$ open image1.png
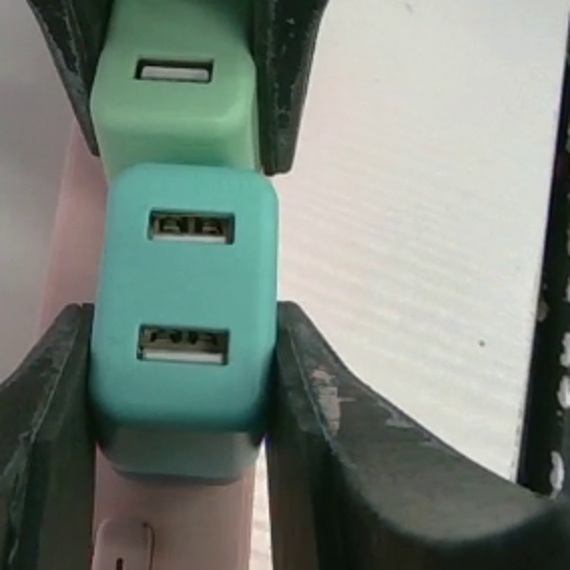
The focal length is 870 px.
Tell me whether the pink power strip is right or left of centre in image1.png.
Left.
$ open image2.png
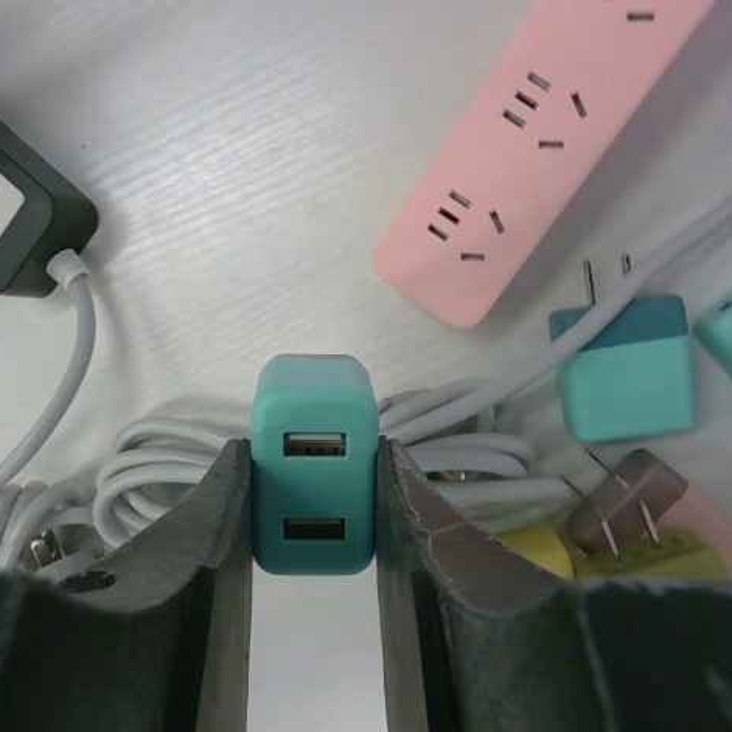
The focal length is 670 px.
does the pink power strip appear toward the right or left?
Right.
